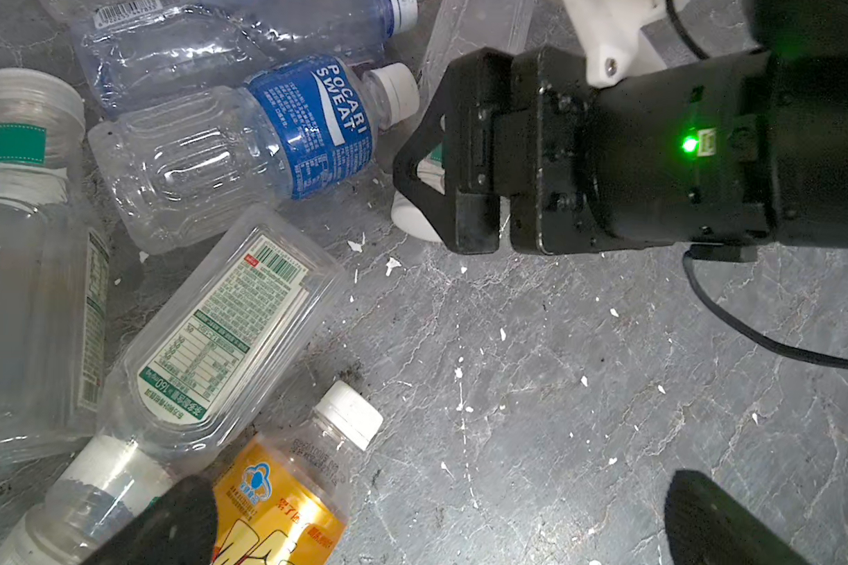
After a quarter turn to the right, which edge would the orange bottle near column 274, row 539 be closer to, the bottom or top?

top

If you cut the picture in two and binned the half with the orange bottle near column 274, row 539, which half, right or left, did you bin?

left

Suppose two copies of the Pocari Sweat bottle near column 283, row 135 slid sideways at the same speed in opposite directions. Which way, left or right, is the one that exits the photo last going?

right

